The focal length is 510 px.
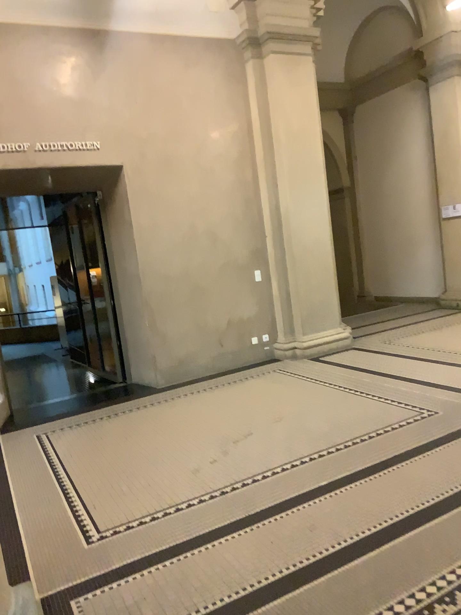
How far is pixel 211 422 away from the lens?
4770mm

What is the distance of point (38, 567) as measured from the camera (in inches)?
107

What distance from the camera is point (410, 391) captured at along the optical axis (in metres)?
4.82

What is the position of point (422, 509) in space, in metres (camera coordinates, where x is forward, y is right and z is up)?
(2.83, 1.07, -1.16)

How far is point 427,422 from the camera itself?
406 cm

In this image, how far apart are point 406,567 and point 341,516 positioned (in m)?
0.54

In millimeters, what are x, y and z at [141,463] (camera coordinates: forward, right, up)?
(4004, -689, -1278)

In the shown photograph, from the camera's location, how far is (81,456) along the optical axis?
431cm

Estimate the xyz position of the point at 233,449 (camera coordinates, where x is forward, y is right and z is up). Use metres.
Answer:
(4.06, 0.03, -1.18)

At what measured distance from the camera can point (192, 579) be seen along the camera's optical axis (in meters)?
2.46

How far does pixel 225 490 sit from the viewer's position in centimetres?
338

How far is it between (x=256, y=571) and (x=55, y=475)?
6.94 ft

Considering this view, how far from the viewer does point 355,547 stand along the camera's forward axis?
2.54 meters

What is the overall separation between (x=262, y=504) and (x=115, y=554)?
2.94ft

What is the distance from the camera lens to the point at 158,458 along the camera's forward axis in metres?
4.07
